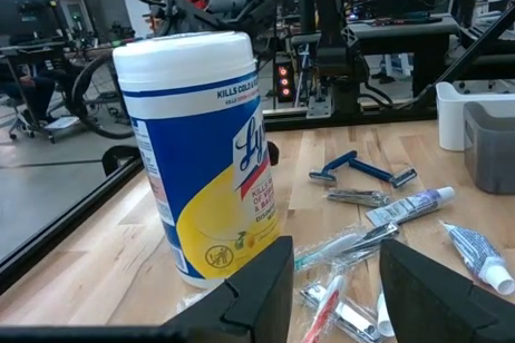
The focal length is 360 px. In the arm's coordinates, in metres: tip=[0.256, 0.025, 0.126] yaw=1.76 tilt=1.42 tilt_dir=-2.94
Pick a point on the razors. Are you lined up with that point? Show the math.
Razors: at (369, 169)
Spot straight below the gripper: below the picture
Offset right in the picture ≈ 0.053 m
Offset up in the picture ≈ 0.277 m
Picture right, in the arm's axes = (cos(yaw), sin(yaw)) = (cos(1.76), sin(1.76)) = (-0.188, 0.982)
Picture up, in the arm's axes = (-sin(yaw), cos(yaw)) = (-0.982, -0.188)
Move = offset right × picture right + offset up × picture up = 0.053 × (-0.188, 0.982) + 0.277 × (-0.982, -0.188) = (-0.282, 0.000) m
Target = tip + move = (0.256, 0.025) + (-0.282, 0.000) = (-0.026, 0.025) m
Distance to move = √((-0.282)² + 0.000²) = 0.282 m
Lined up (within 0.02 m)? 0.282 ≥ 0.02, so no
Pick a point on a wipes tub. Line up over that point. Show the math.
Wipes tub: at (203, 153)
Spot straight below the gripper: below the picture
Offset right in the picture ≈ -0.069 m
Offset up in the picture ≈ 0.106 m
Picture right, in the arm's axes = (cos(yaw), sin(yaw)) = (cos(1.76), sin(1.76)) = (-0.188, 0.982)
Picture up, in the arm's axes = (-sin(yaw), cos(yaw)) = (-0.982, -0.188)
Move = offset right × picture right + offset up × picture up = -0.069 × (-0.188, 0.982) + 0.106 × (-0.982, -0.188) = (-0.091, -0.088) m
Target = tip + move = (0.256, 0.025) + (-0.091, -0.088) = (0.165, -0.063) m
Distance to move = √((-0.091)² + (-0.088)²) = 0.127 m
Lined up already (within 0.02 m)? 0.127 ≥ 0.02, so no
